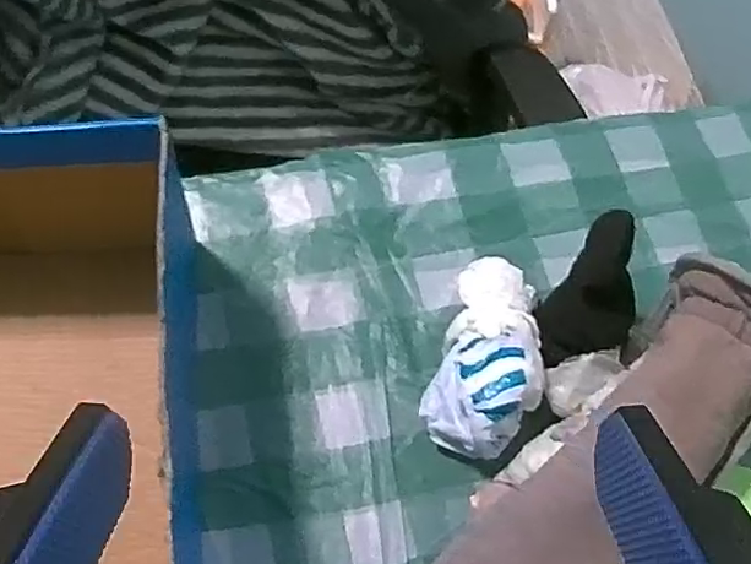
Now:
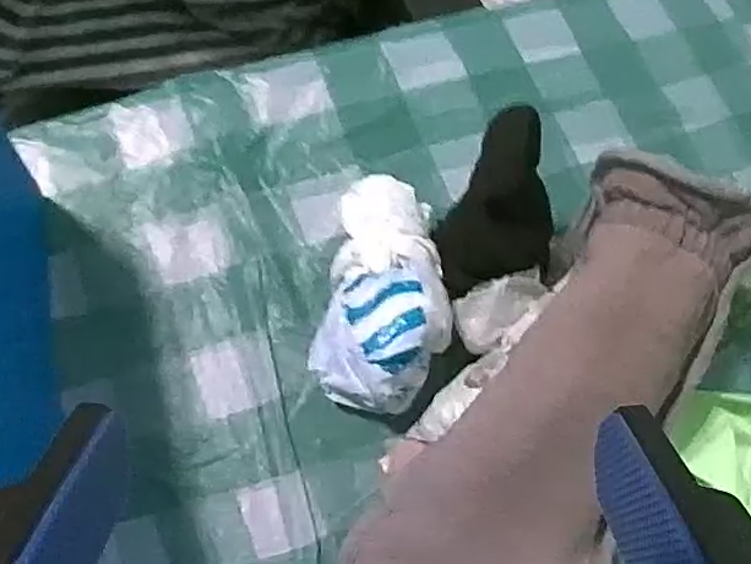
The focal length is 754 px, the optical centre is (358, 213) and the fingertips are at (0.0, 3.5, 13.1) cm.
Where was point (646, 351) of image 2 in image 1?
[703, 425]
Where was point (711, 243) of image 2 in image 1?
out of view
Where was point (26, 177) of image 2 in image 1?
[188, 223]
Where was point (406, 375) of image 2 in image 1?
[503, 425]
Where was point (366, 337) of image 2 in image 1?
[475, 390]
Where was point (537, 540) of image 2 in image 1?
out of view
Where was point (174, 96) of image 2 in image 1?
[319, 169]
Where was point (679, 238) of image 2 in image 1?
[738, 331]
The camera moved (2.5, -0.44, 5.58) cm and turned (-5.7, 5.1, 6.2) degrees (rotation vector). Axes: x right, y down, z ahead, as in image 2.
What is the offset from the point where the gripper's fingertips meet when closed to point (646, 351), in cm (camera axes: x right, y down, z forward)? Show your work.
Match in image 1: (703, 425)
Lens distortion: too large to triangulate
Depth by eye ≈ 24.0 cm
Right of the camera ≈ 9.8 cm
Down from the camera ≈ 4.7 cm
From the fingertips = (right, down, depth) - fingertips = (9.8, 4.7, 24.0) - (0.0, 3.5, 13.1) = (9.8, 1.2, 10.9) cm
Between the fingers? no
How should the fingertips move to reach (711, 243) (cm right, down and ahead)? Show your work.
Match in image 1: out of view, so can't triangulate
Depth by eye ≈ 25.7 cm
Right of the camera ≈ 13.0 cm
Down from the camera ≈ 1.1 cm
From the fingertips = (right, down, depth) - fingertips = (13.0, 1.1, 25.7) - (0.0, 3.5, 13.1) = (13.0, -2.4, 12.6) cm
Between the fingers? no
